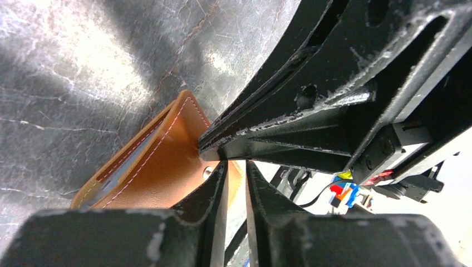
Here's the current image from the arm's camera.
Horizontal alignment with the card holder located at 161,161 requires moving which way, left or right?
From what I can see, left.
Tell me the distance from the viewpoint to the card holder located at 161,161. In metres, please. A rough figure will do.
0.12 meters from the camera.
